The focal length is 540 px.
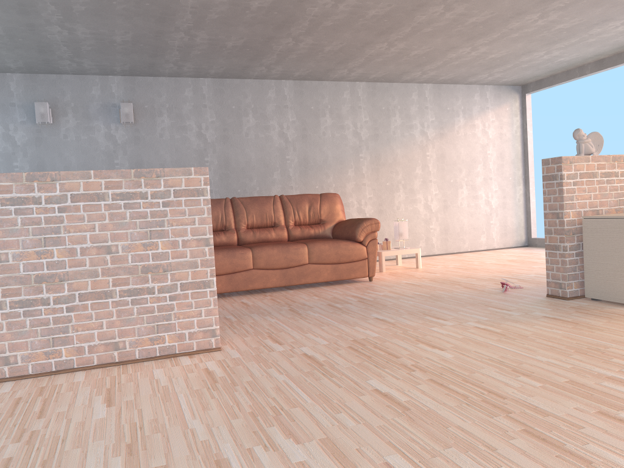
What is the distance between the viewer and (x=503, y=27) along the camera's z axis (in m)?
5.38

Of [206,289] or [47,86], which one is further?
[47,86]

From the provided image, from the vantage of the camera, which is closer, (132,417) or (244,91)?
(132,417)

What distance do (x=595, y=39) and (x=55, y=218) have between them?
5888mm

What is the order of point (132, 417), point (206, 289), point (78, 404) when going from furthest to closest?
point (206, 289)
point (78, 404)
point (132, 417)

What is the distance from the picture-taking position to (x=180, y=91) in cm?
656

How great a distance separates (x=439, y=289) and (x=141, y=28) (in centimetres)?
352

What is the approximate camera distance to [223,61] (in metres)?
5.97

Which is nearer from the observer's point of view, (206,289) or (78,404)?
(78,404)

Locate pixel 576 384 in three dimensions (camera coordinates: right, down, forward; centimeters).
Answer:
(109, 62, 222)

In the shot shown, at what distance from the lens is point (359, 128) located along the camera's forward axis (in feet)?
24.2

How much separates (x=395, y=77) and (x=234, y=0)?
3.42m

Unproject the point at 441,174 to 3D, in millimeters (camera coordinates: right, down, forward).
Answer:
(1877, -861, 7834)

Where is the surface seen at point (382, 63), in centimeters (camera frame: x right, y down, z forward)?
(85, -204, 645)

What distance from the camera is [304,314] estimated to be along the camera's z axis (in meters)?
4.03

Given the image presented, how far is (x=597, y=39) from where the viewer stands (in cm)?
599

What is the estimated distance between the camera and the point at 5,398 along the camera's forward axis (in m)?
2.47

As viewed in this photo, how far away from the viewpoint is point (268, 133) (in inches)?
273

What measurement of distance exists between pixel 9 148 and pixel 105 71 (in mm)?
1355

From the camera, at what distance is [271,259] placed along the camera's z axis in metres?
5.17

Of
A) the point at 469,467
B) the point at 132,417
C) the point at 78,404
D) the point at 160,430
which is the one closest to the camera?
the point at 469,467

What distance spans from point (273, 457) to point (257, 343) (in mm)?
1528

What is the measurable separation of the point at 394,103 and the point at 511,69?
1579mm
